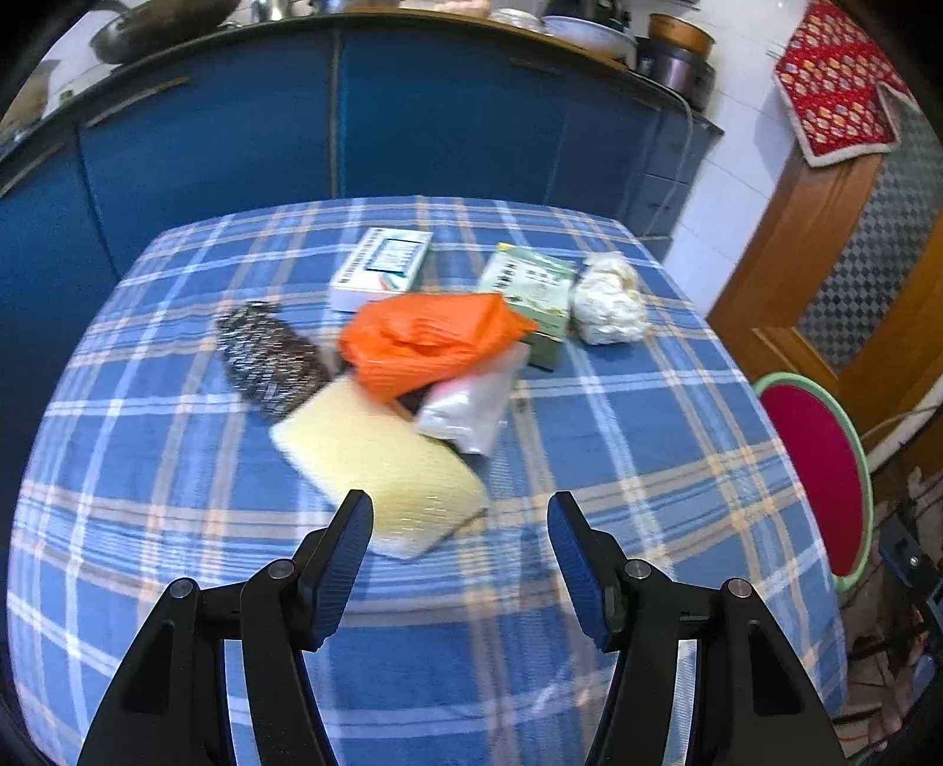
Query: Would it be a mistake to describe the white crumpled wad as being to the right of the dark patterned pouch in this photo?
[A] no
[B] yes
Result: A
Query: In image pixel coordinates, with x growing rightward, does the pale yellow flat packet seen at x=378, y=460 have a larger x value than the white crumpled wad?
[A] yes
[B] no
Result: B
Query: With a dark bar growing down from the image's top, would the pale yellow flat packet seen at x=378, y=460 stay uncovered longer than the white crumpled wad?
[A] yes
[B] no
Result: A
